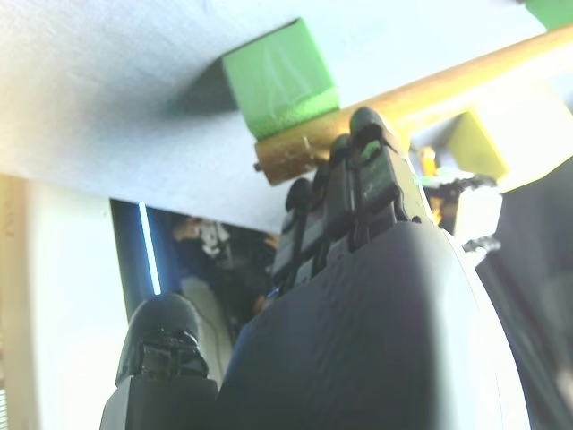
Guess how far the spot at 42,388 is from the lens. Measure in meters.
0.330 m or so.
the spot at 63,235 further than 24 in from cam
nope
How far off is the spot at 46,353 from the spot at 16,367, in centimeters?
Around 5.2 cm, point to point.
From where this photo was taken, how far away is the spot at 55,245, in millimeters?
Looks like 377 mm.
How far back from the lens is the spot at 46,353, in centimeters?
Somewhere near 34.1 cm.
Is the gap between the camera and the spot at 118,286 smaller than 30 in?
yep
